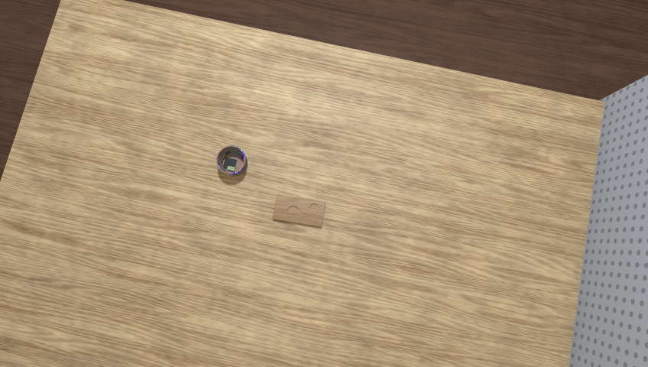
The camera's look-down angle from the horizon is 82°.
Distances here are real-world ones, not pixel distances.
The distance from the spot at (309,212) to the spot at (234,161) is 20.6 cm.
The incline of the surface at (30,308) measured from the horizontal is 0°.
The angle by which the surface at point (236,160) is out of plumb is 90°.
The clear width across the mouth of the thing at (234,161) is 5.9 cm.
